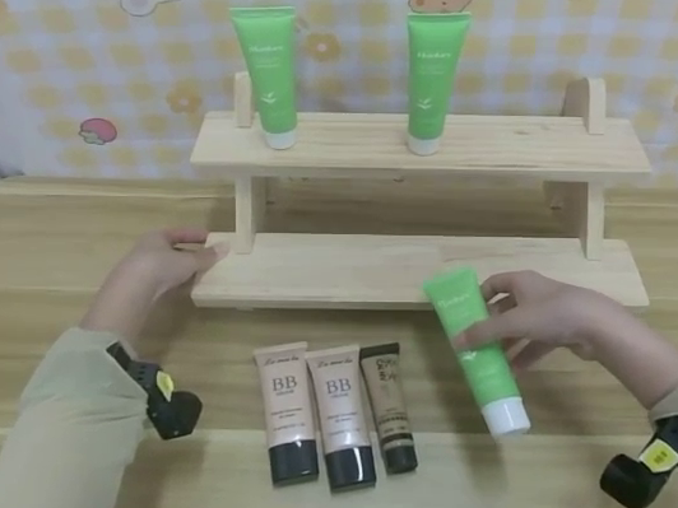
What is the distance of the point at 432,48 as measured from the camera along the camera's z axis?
41.2 centimetres

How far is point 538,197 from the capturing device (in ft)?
2.095

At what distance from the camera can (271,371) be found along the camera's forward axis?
51.0 centimetres

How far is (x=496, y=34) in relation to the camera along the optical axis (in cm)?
51.5

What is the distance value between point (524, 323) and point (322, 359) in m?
0.190

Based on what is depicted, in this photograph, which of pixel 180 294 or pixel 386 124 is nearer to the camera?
pixel 386 124

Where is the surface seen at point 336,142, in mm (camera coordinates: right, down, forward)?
(-2, -108, 511)

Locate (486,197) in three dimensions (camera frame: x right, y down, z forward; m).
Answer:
(0.161, -0.067, 0.633)

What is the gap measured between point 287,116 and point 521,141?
0.678 feet

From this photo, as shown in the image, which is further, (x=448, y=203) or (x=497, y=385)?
(x=448, y=203)

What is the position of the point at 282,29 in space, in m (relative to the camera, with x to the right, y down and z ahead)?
(-0.040, -0.178, 0.409)

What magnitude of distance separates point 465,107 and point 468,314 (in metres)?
0.258

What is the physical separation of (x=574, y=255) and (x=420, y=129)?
0.197m

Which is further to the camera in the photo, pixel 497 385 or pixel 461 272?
pixel 461 272

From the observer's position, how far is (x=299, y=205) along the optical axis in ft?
2.088

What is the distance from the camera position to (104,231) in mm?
615

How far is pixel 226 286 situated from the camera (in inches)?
20.65

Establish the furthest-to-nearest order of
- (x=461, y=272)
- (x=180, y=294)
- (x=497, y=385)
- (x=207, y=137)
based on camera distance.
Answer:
(x=180, y=294) → (x=207, y=137) → (x=461, y=272) → (x=497, y=385)

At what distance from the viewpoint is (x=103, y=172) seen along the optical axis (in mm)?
676

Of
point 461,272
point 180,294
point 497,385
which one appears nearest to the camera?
point 497,385

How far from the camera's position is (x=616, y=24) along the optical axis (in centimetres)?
49.8

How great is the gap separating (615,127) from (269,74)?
0.311m

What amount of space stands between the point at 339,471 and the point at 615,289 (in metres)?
0.277
